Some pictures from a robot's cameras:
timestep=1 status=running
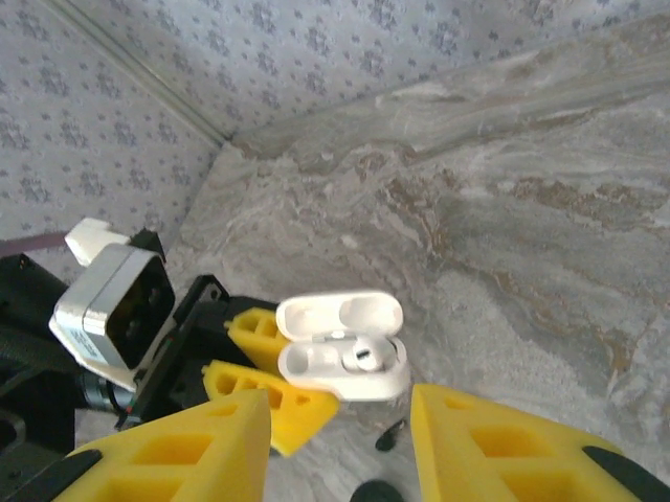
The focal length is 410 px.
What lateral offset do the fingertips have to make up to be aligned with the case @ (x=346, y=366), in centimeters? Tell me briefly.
With respect to the gripper tips, the lateral displacement of the case @ (x=346, y=366) is 0.3cm right.
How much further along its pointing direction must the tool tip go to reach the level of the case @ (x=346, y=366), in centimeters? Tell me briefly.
In the gripper's forward direction, the gap from the tips to the case @ (x=346, y=366) measures 7.3cm.
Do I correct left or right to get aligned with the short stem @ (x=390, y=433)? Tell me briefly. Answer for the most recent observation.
The lateral correction needed for the short stem @ (x=390, y=433) is to the right.
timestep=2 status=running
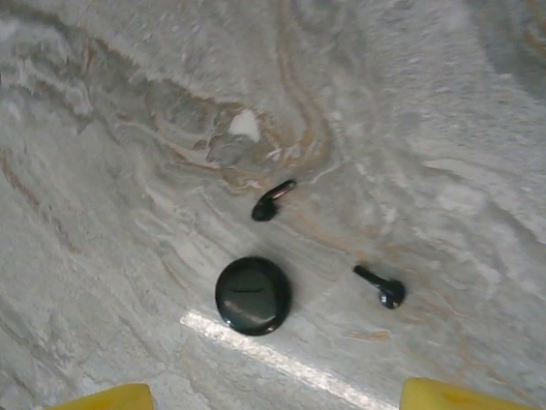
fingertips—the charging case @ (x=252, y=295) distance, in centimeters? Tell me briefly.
From the fingertips, the distance to the charging case @ (x=252, y=295) comes to 14.9cm.
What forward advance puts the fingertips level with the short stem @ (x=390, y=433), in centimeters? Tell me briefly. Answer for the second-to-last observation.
The axial distance from the jaws to the short stem @ (x=390, y=433) is 18.0cm.
